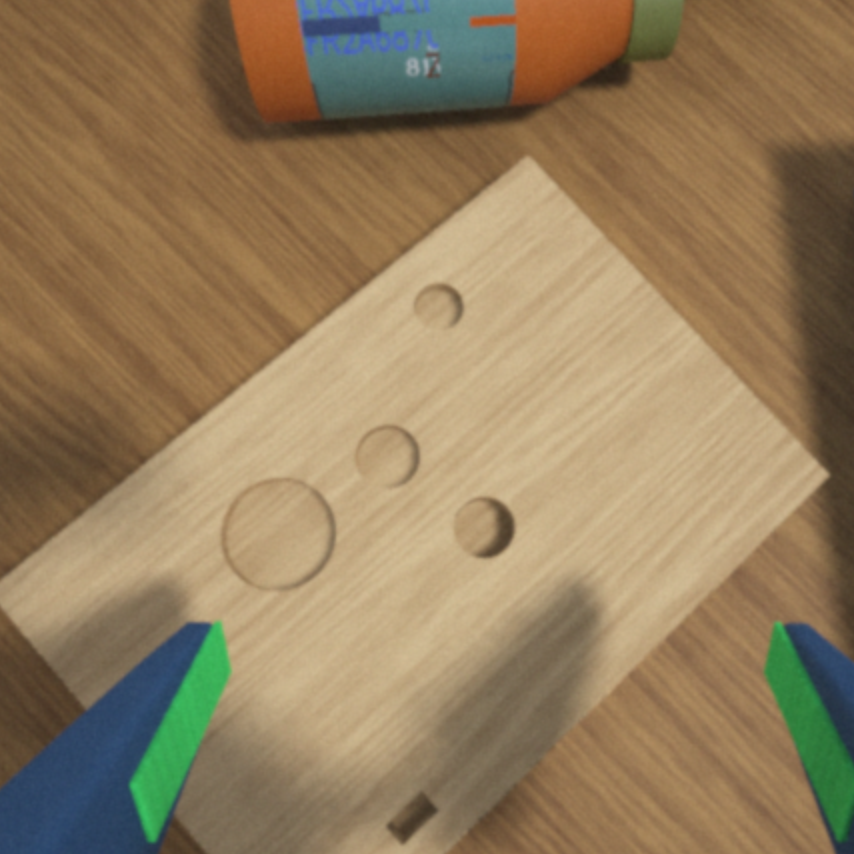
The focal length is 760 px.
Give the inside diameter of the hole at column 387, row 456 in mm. 16
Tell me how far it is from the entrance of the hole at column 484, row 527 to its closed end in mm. 9
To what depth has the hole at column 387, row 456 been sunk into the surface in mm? 5
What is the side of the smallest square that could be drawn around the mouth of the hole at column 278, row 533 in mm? 28
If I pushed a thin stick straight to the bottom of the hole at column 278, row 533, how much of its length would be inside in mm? 5
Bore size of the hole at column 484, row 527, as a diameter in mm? 15
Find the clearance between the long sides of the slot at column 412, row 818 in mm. 6
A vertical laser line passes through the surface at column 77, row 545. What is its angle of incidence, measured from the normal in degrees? 0
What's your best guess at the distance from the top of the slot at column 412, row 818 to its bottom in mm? 7
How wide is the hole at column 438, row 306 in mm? 13
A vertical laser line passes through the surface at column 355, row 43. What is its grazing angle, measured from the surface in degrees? 37
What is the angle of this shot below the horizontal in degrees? 78
